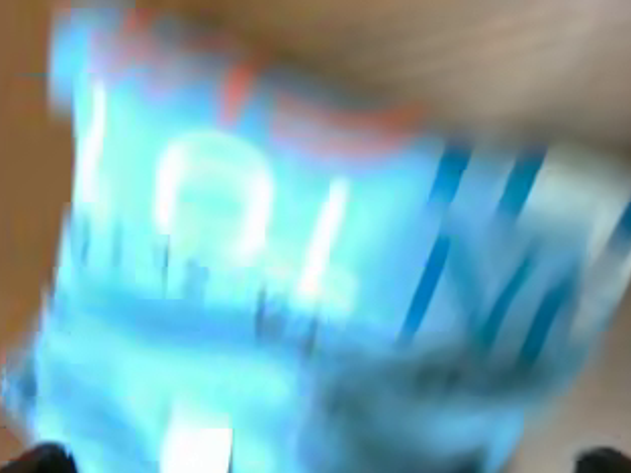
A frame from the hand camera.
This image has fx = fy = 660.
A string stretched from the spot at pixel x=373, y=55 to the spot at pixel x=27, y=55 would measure 0.166 m.
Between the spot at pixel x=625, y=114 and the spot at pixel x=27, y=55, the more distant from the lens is the spot at pixel x=27, y=55.
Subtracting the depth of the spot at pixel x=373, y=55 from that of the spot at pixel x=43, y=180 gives 0.079 m.
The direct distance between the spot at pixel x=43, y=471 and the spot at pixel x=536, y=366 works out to 0.166 m.
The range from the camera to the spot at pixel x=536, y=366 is 0.210 m.
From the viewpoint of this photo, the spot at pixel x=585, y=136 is 0.207 m away.
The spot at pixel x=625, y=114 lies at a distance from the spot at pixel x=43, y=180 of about 0.249 m.
